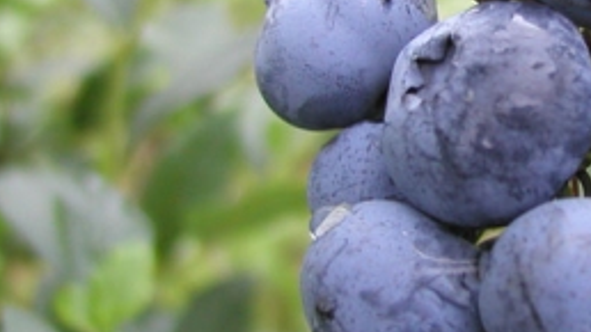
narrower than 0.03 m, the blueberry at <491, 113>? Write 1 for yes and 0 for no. 1
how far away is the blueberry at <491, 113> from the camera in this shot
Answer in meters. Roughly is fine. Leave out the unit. 0.12
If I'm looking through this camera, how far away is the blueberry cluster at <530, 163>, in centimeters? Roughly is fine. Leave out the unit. 12
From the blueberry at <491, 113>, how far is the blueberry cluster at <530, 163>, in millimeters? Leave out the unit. 4
